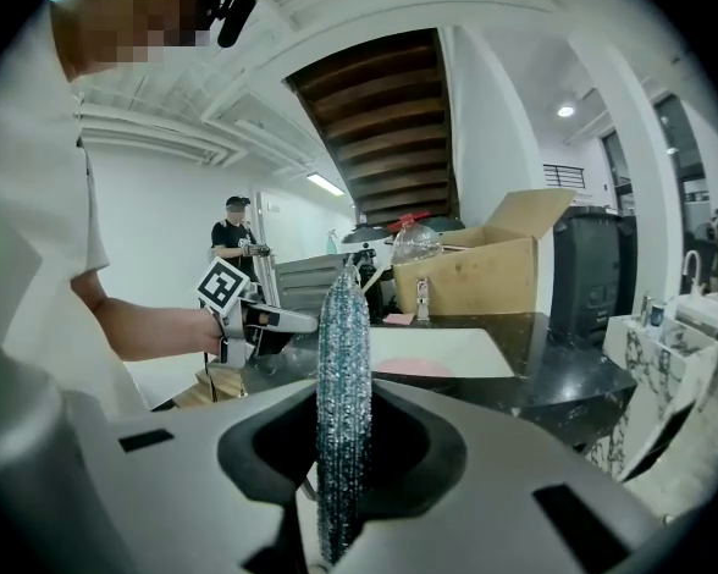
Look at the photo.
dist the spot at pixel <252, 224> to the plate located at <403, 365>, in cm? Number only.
273.4
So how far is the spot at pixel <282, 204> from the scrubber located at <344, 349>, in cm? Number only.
339.3
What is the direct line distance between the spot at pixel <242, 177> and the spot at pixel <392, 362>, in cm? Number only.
297.2
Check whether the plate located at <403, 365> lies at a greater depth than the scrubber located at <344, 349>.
Yes
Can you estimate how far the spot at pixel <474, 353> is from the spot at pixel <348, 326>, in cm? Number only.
50.2
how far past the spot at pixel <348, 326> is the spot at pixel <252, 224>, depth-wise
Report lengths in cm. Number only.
224.5
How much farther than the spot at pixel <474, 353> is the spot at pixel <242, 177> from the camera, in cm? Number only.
168.1
